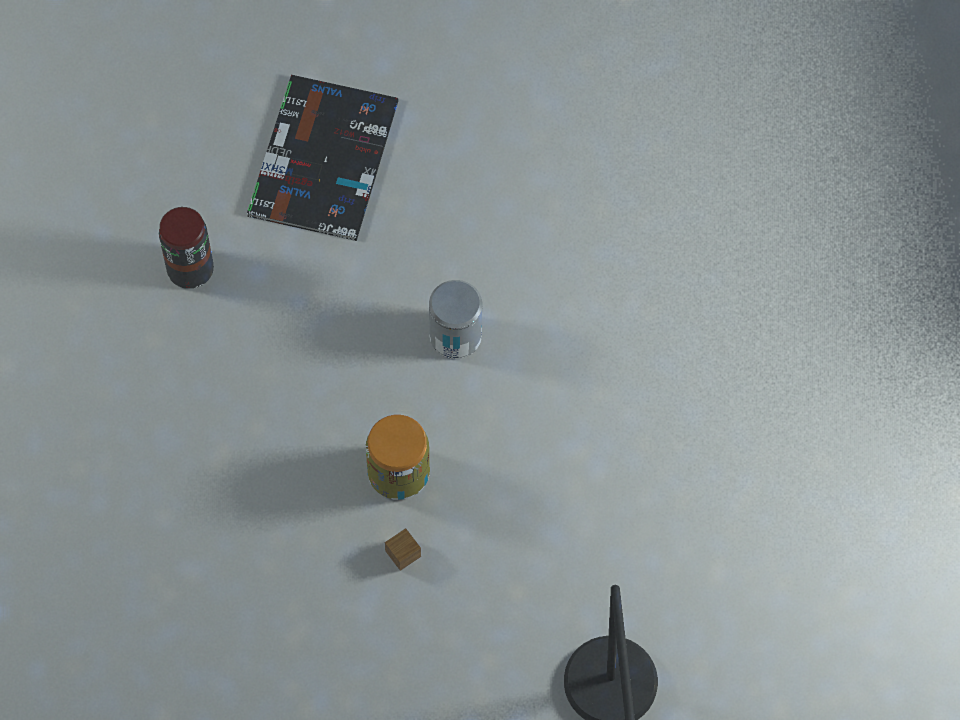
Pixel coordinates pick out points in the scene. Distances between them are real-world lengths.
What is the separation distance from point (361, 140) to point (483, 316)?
0.333 meters

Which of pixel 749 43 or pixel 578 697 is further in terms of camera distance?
pixel 749 43

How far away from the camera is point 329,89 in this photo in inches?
151.66

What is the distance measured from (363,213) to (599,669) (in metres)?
0.764

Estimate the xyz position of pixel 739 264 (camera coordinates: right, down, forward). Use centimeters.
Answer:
(37.4, -13.8, 374.9)

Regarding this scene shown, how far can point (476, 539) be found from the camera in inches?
140.52

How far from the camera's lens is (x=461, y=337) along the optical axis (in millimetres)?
3616

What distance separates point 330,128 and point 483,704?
0.903 meters

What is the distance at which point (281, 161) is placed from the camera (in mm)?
3801

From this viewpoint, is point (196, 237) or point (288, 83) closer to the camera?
point (196, 237)

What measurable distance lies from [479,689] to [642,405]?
0.474 metres

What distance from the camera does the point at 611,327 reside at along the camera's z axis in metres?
3.705

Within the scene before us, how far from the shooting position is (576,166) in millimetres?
3814

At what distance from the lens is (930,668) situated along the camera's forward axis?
349.8 centimetres

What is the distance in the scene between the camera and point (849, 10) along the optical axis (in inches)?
154.74

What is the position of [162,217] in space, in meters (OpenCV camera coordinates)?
(-0.442, -0.198, 3.622)

